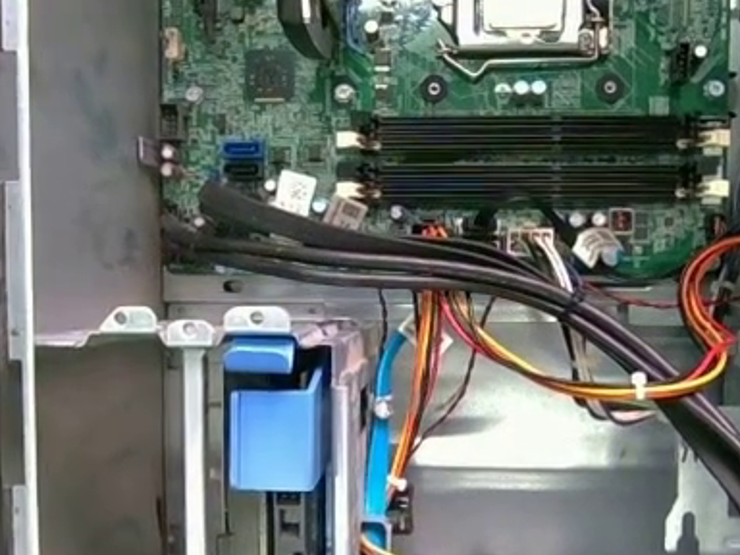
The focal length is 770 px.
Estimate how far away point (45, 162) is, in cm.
24.4
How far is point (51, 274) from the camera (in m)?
0.249
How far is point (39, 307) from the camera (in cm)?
24.2
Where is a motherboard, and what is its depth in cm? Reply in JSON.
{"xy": [478, 47], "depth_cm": 32.0}
